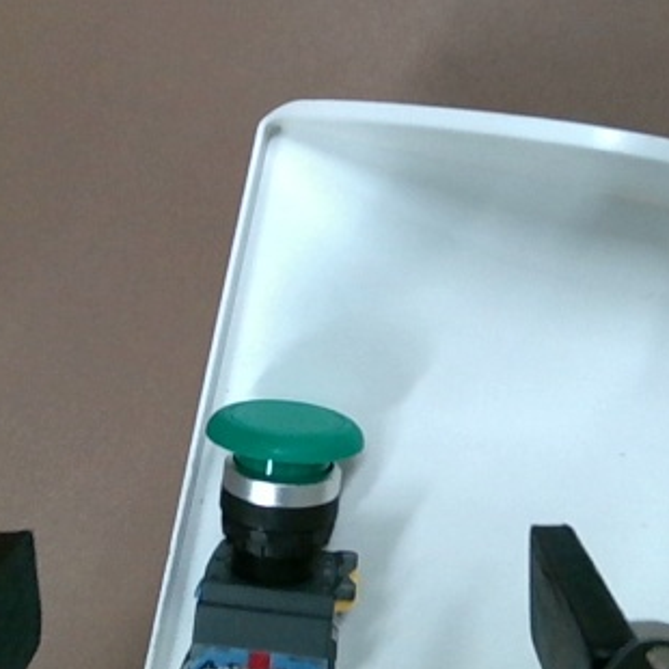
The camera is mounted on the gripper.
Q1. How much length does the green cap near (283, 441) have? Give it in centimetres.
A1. 3.7 cm

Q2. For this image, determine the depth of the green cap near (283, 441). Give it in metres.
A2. 0.192 m

